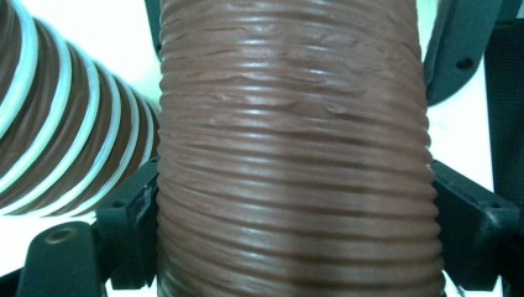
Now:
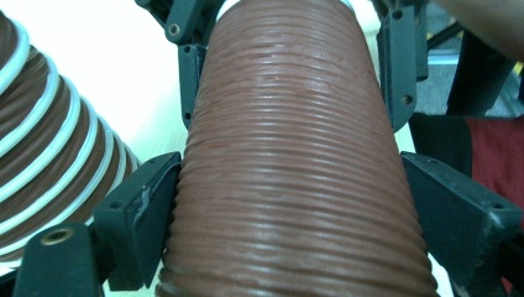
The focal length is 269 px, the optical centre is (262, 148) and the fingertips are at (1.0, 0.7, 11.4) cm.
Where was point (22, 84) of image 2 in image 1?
out of view
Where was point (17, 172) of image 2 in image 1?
out of view
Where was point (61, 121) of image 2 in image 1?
[13, 66]
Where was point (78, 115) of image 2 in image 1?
[37, 54]
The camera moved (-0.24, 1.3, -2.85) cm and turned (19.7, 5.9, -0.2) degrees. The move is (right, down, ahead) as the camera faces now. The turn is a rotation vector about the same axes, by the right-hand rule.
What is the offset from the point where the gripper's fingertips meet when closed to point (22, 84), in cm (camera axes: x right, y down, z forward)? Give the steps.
In image 1: out of view, so can't triangulate
Estimated depth ≈ 9.6 cm
Right of the camera = (x - centre x) × depth / focal length = (22 - 262) × 9.6 / 269 = -8.6 cm
Down from the camera = (y - centre y) × depth / focal length = (84 - 148) × 9.6 / 269 = -2.3 cm
From the fingertips = (right, down, depth) - fingertips = (-8.6, -2.3, 9.6) - (1.0, 0.7, 11.4) = (-9.6, -3.0, -1.8) cm
Between the fingers? no
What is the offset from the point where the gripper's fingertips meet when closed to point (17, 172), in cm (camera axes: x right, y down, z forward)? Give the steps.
In image 1: out of view, so can't triangulate
Estimated depth ≈ 9.8 cm
Right of the camera = (x - centre x) × depth / focal length = (17 - 262) × 9.8 / 269 = -8.9 cm
Down from the camera = (y - centre y) × depth / focal length = (172 - 148) × 9.8 / 269 = 0.9 cm
From the fingertips = (right, down, depth) - fingertips = (-8.9, 0.9, 9.8) - (1.0, 0.7, 11.4) = (-9.9, 0.2, -1.6) cm
Between the fingers? no
